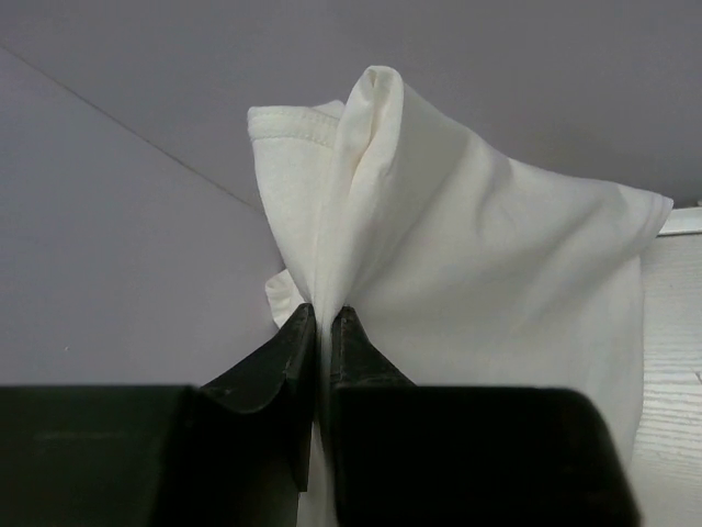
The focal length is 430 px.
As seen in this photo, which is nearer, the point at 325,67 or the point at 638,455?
the point at 325,67

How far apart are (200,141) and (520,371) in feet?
0.90

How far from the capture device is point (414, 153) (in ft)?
0.52

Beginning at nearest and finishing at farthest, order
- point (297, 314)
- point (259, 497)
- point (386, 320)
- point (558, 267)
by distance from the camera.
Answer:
1. point (259, 497)
2. point (297, 314)
3. point (386, 320)
4. point (558, 267)

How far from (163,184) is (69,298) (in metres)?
0.12

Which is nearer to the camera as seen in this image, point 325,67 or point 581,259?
point 581,259

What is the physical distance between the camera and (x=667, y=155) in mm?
273

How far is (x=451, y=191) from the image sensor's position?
171 millimetres

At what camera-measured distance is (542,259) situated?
0.20 m

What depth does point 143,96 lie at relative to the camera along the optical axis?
283 millimetres

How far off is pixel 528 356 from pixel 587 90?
0.15 metres

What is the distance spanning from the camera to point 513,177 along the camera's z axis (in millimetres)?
189

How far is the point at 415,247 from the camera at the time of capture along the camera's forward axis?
0.16 m

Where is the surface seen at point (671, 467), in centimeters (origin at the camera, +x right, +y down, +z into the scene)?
(21.2, 12.9, 27.5)

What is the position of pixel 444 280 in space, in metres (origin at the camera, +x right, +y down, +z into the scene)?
(0.041, 0.005, 0.171)

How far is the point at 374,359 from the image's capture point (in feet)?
0.31

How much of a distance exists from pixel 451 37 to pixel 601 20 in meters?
0.06

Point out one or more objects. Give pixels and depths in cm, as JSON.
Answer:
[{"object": "white shirt", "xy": [472, 284], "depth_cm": 17.9}]
